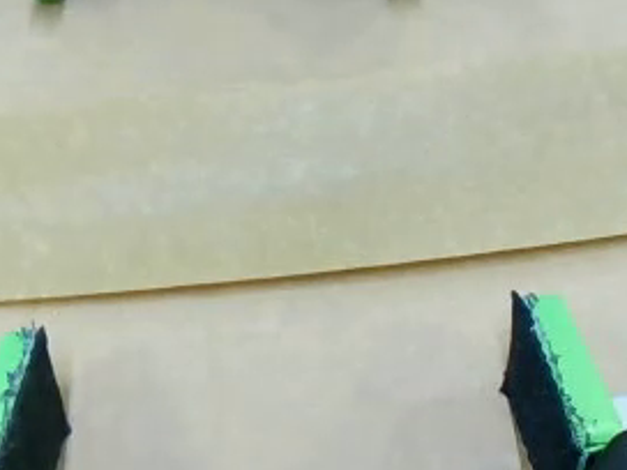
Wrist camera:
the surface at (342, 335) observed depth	0.16m
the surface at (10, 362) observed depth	0.13m
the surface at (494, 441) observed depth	0.15m
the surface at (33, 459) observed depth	0.12m
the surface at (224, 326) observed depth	0.17m
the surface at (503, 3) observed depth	0.20m
